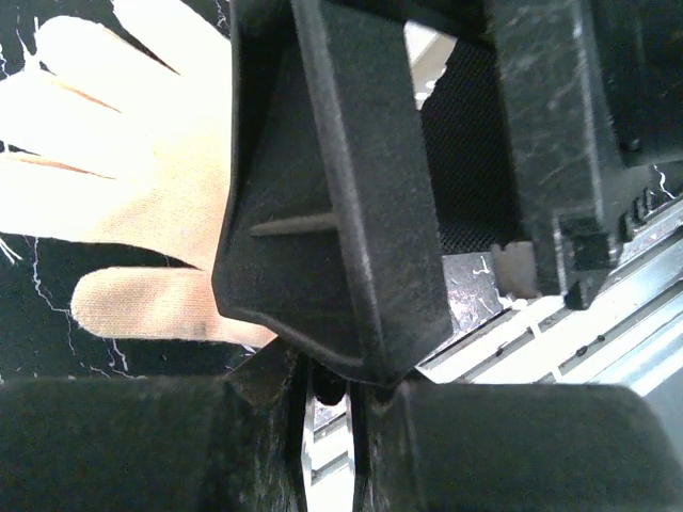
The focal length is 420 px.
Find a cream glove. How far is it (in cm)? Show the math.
Position in the image: (129, 133)
Opposite edges: (98, 26), (145, 337)
Size in pixels = √((145 - 98)² + (337 - 26)²) = 315 px
Physical size ≈ 14.2 cm
Distance from the camera = focal length · physical size / size in pixels = 420 · 14.2 / 315 = 18.9 cm
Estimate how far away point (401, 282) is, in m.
0.063
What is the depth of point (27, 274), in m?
0.185
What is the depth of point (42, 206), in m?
0.179
